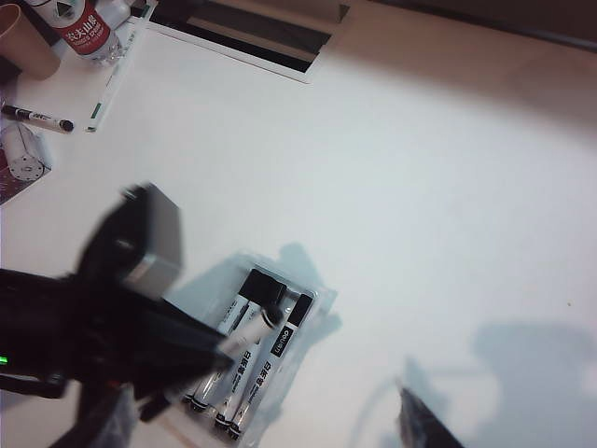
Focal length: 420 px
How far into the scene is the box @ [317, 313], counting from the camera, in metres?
It's 0.427 metres away.
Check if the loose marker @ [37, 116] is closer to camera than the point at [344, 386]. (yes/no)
No
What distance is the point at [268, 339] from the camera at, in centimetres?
41.7 centimetres or so.
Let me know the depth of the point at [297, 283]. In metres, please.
Depth: 0.432 metres.
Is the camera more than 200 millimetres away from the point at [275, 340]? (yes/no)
Yes
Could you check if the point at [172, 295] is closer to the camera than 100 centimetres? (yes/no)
Yes
